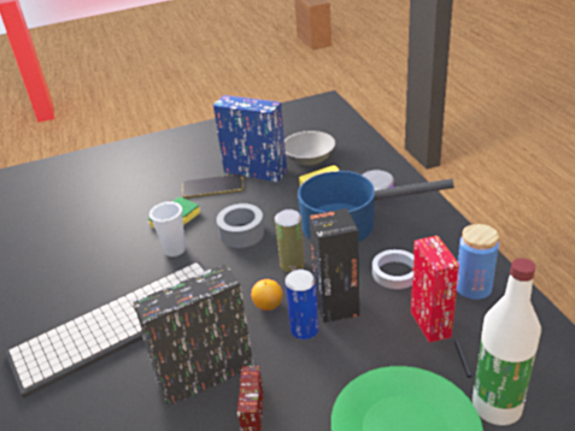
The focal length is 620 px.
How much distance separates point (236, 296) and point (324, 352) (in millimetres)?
232

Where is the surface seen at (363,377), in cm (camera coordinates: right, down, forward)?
(13.0, 27.8, 107.5)

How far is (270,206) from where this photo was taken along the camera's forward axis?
1540mm

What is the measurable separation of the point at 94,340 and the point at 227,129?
2.140ft

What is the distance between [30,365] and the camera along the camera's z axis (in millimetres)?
1151

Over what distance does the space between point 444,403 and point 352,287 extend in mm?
259

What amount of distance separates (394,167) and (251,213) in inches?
16.51

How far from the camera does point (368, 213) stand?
137.5cm

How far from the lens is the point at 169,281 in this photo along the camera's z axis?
1322mm

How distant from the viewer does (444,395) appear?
104.2cm

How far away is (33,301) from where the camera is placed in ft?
4.336

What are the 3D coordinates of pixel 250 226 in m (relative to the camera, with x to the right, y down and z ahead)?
(-0.084, 0.026, 1.399)

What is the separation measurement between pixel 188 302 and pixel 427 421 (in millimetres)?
428

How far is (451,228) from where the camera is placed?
141.7cm

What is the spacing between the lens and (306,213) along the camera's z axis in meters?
1.379

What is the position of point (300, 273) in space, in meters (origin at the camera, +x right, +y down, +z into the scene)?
(0.024, 0.106, 1.128)

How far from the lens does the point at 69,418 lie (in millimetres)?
1068
